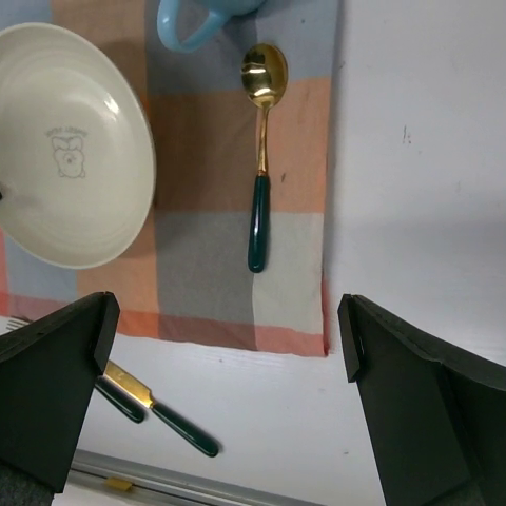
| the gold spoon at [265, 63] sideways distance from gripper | Right by 22 mm |
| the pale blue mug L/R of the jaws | Left |
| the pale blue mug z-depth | 314 mm |
